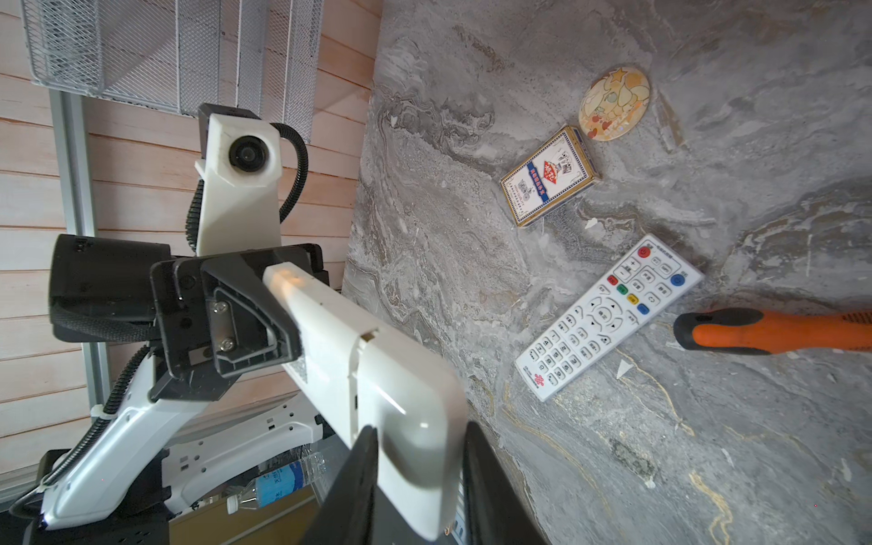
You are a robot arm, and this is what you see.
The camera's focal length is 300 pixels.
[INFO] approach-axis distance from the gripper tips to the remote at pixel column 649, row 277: 15.8 centimetres
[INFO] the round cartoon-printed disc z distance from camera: 27.8 centimetres
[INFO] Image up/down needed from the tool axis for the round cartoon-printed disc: up
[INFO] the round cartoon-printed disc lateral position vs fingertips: right 18.5 centimetres
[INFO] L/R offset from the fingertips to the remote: right 19.6 centimetres
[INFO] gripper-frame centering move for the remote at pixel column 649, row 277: right 19.6 centimetres; down 3.2 centimetres
